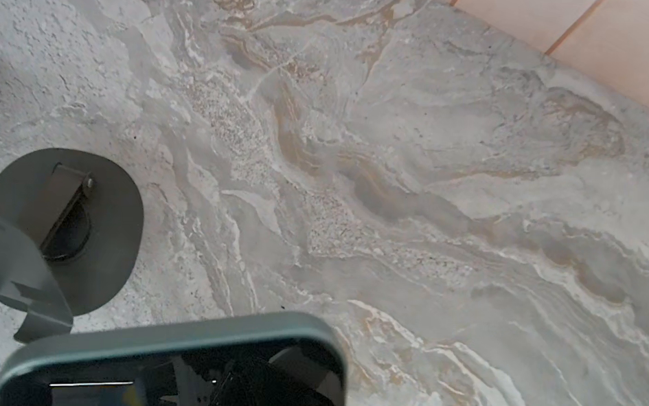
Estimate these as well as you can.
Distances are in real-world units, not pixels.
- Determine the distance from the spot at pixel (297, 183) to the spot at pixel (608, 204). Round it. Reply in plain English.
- Going straight from the spot at pixel (297, 183) to the spot at pixel (608, 204) covers 18 cm.
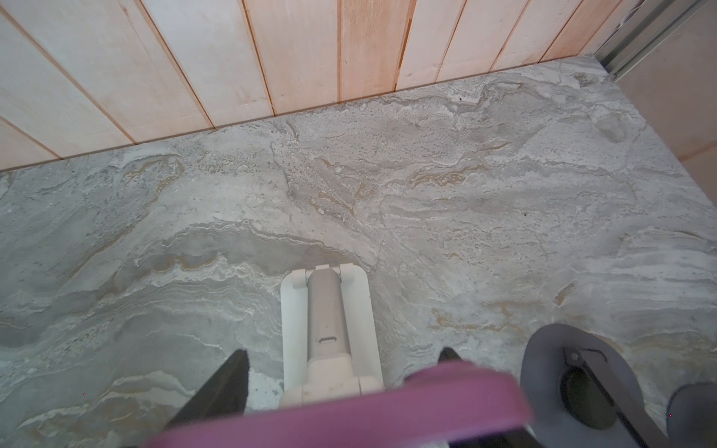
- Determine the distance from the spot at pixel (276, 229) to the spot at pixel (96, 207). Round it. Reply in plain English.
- Going straight from the spot at pixel (276, 229) to the spot at pixel (96, 207) covers 16 cm.
